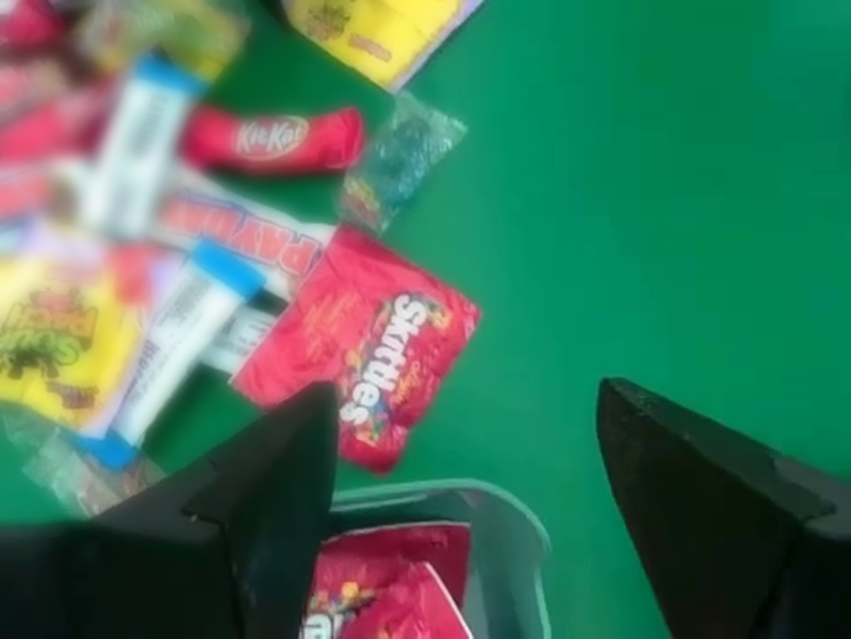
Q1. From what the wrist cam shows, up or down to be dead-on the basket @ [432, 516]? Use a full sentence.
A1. To aim directly at the basket @ [432, 516], the end effector must shift, in its own camera frame, down.

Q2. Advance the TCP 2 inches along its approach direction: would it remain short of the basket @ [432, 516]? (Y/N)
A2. Y.

